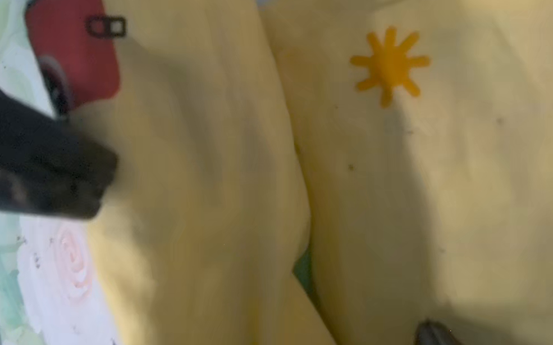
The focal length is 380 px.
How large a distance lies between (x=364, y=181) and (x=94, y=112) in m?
0.074

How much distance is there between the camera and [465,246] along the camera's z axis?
0.100 metres

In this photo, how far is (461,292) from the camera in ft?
0.336

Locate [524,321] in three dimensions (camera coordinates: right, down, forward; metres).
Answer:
(0.060, 0.033, 0.095)

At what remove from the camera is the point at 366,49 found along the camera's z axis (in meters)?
0.105

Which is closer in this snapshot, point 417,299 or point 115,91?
point 115,91

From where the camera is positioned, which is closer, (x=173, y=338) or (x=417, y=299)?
(x=173, y=338)

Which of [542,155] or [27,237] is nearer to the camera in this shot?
[542,155]

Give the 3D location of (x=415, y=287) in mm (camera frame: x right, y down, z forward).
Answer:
(38, 29, 108)

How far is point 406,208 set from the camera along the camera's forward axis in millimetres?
106

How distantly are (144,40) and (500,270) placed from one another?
0.096m

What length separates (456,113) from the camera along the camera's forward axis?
95mm

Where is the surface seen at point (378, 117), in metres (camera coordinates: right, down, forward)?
(0.029, -0.015, 0.106)

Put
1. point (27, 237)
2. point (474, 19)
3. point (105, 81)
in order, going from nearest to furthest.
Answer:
point (105, 81) < point (474, 19) < point (27, 237)

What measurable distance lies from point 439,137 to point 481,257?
0.030 metres

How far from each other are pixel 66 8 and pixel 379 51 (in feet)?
0.252

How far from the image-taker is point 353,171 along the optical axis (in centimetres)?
11.3

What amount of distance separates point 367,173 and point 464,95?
0.033 m

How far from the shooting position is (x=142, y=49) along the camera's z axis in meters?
0.072

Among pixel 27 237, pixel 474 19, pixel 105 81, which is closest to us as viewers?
pixel 105 81

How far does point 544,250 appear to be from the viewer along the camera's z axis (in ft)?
0.297

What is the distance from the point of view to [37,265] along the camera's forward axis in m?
0.229

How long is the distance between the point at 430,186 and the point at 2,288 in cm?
28.0
